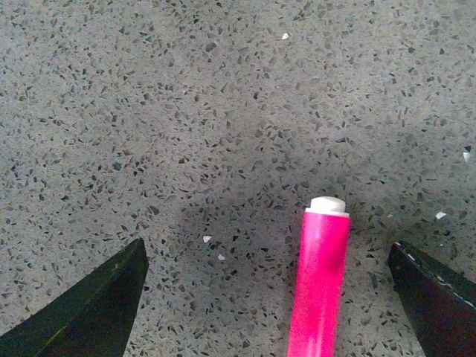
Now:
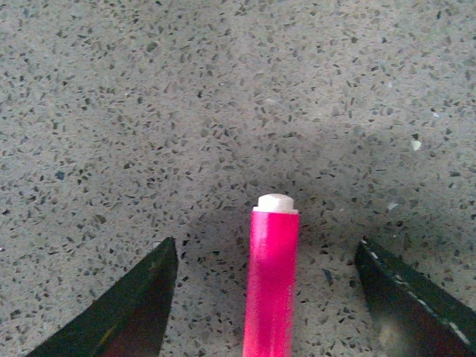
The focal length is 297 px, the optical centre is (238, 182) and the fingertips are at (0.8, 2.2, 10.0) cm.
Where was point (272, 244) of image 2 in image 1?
[323, 245]
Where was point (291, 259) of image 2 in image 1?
[341, 260]
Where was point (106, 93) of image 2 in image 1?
[165, 89]
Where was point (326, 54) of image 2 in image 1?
[382, 63]
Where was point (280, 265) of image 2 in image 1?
[330, 266]
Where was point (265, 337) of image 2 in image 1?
[313, 334]
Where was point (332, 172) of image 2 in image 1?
[382, 178]
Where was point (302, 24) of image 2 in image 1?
[360, 31]
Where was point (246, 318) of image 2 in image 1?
[293, 315]
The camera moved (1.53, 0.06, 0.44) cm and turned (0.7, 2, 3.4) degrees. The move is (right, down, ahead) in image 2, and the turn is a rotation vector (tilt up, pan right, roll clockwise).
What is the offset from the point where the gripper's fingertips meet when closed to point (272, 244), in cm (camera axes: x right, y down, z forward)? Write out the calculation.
In image 1: (323, 245)
Lens distortion: small
Corrected for the turn = (323, 245) rotated by (-0.7, -2, -3.4) degrees = (316, 243)
Shift in x = 316 - 272 = 44 px
Pixels from centre = 316 - 238 = 78 px
Depth = (focal length · move right - pixels from centre · move ahead) / shift = (297 · 1.53 - 78 · 0.44) / 44 = (454.41 - 34.32) / 44 = 420.09 / 44 = 9.5 cm
Right of the camera = (x - centre x) · depth / focal length = (272 - 238) · 9.5 / 297 = 1.1 cm
Down from the camera = (y - centre y) · depth / focal length = (244 - 182) · 9.5 / 297 = 2.0 cm
Offset = (right, down, depth) - fingertips = (1.1, 2.0, 9.5) - (0.8, 2.2, 10.0) = (0.3, -0.2, -0.5) cm
Between the fingers? yes
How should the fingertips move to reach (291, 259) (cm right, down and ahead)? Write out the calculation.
In image 1: (341, 260)
Lens distortion: small
Corrected for the turn = (341, 260) rotated by (-0.7, -2, -3.4) degrees = (334, 257)
Shift in x = 334 - 291 = 43 px
Pixels from centre = 334 - 238 = 96 px
Depth = (focal length · move right - pixels from centre · move ahead) / shift = (297 · 1.53 - 96 · 0.44) / 43 = (454.41 - 42.24) / 43 = 412.17 / 43 = 9.6 cm
Right of the camera = (x - centre x) · depth / focal length = (291 - 238) · 9.6 / 297 = 1.7 cm
Down from the camera = (y - centre y) · depth / focal length = (259 - 182) · 9.6 / 297 = 2.5 cm
Offset = (right, down, depth) - fingertips = (1.7, 2.5, 9.6) - (0.8, 2.2, 10.0) = (0.9, 0.3, -0.4) cm
Between the fingers? yes
